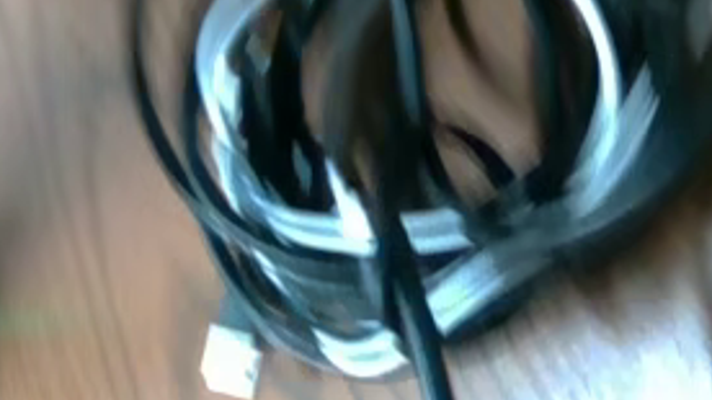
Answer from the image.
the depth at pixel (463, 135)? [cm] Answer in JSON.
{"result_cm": 18.0}
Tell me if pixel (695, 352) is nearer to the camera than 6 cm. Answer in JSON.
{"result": false}
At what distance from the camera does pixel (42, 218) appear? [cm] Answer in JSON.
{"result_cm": 34.8}
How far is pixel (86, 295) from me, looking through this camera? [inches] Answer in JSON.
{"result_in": 12.2}
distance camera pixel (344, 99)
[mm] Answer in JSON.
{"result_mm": 198}
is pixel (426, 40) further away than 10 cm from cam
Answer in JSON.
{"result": true}
